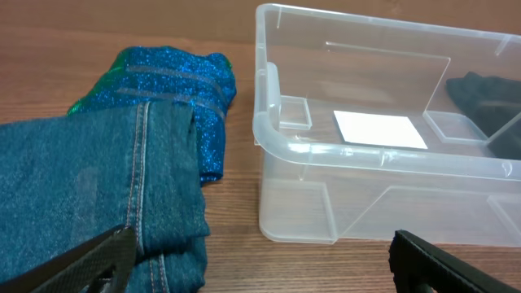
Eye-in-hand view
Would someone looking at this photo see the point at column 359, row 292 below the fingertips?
Yes.
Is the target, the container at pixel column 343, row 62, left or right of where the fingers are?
right
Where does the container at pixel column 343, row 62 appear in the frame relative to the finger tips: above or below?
Above.
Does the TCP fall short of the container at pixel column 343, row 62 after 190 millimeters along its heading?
Yes.
